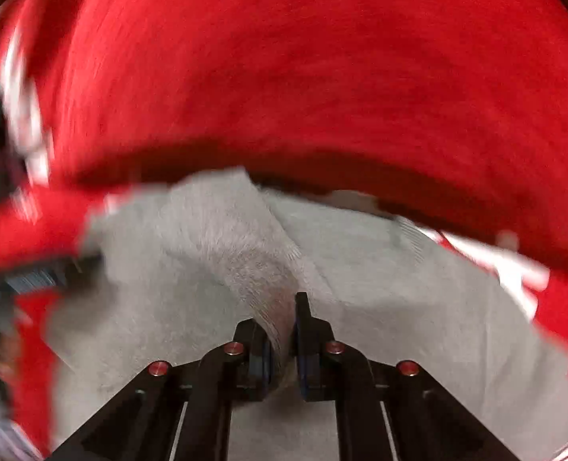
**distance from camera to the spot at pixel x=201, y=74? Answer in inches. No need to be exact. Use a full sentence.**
The z-distance from the camera to the spot at pixel x=201, y=74 is 5 inches.

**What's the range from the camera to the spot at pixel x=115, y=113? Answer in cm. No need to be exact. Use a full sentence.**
The distance from the camera to the spot at pixel x=115, y=113 is 15 centimeters.

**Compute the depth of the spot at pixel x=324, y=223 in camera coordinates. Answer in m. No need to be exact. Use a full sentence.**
From where the picture was taken, the spot at pixel x=324, y=223 is about 0.19 meters away.

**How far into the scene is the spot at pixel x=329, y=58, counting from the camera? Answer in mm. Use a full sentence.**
The distance from the camera to the spot at pixel x=329, y=58 is 100 millimeters.

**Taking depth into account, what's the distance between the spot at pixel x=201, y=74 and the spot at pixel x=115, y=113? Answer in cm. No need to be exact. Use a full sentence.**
The distance of the spot at pixel x=201, y=74 from the spot at pixel x=115, y=113 is about 9 centimeters.

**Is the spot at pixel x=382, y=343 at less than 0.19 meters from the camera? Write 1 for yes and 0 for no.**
1

